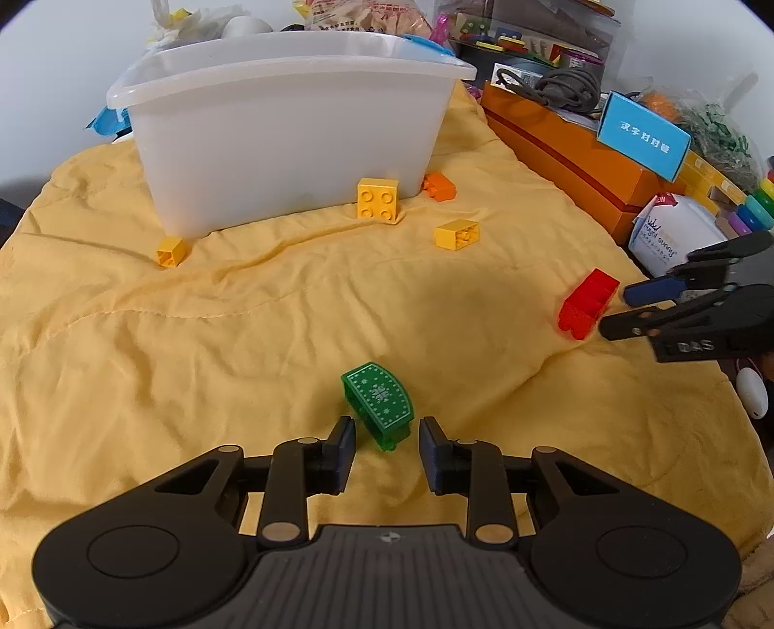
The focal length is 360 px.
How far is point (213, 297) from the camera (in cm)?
20.7
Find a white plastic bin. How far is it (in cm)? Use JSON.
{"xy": [264, 125], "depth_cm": 20.1}
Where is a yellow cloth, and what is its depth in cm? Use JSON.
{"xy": [133, 366], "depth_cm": 16.6}
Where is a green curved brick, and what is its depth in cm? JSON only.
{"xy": [380, 400], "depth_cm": 16.0}
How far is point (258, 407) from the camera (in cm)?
17.0
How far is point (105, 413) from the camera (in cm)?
14.7
